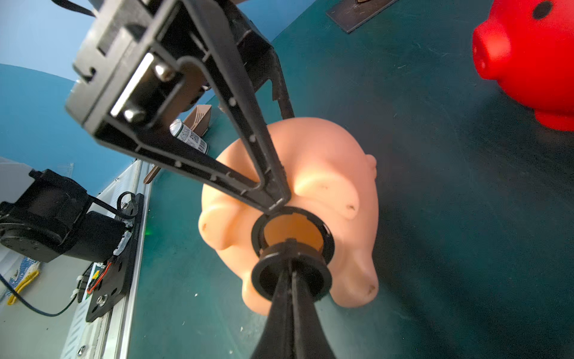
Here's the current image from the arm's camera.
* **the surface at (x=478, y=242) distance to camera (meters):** 0.13
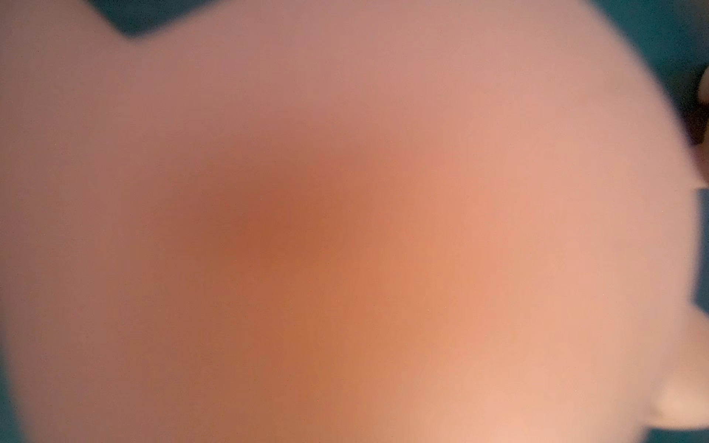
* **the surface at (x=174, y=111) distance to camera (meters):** 0.09
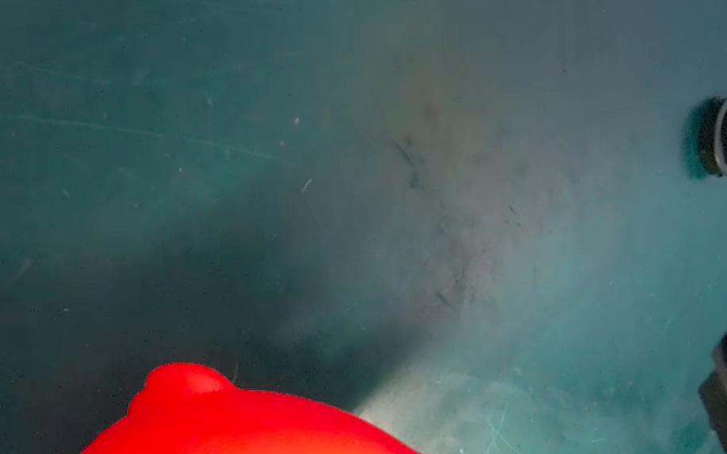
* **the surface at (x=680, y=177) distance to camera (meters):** 0.29
